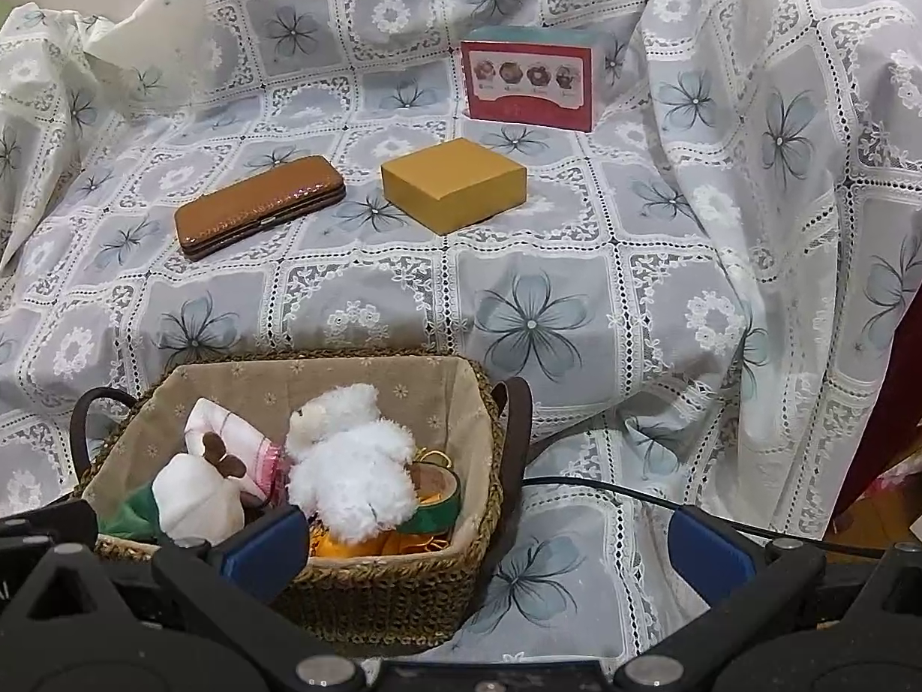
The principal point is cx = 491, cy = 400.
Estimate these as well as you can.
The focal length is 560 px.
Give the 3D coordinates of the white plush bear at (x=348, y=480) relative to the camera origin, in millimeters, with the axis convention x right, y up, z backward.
(-72, -52, -266)
